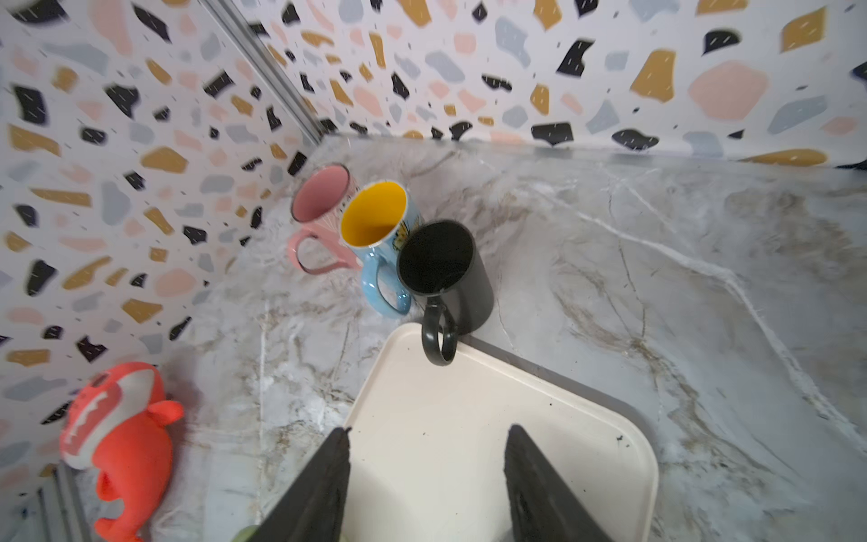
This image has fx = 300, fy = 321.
Which way is the black mug located at (440, 269) from the gripper, left or right? right
You're trying to reach the pink mug located at (323, 196). Move left or right? left
Please estimate how far the black mug located at (440, 269) lies ahead of the gripper tips along its pointing axis. I need it in millimeters. Digits only. 252
fingertips to the pink mug located at (323, 196), forward component along the approach axis only in millimeters? Digits only. 348
